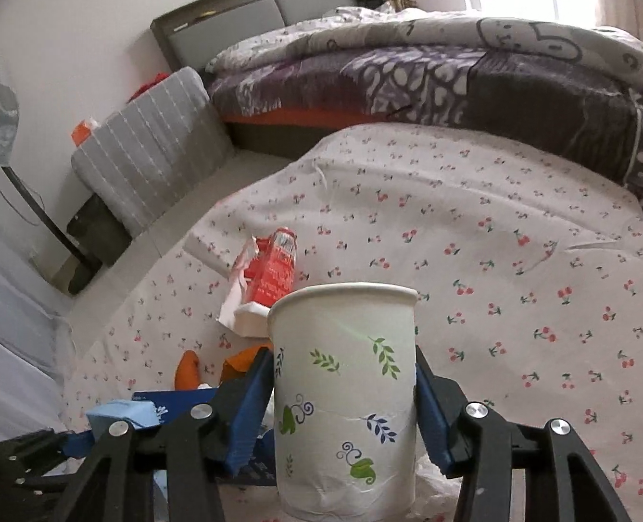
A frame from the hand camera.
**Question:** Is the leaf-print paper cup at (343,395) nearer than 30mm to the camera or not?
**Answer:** No

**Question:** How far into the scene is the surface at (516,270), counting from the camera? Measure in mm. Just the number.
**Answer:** 206

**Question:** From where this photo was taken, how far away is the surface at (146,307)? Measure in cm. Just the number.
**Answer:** 34.2

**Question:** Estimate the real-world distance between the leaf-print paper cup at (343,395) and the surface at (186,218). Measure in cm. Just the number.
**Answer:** 115.2

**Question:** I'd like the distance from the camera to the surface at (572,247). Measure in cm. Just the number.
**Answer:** 19.2

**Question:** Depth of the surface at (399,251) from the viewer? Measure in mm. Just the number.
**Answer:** 264

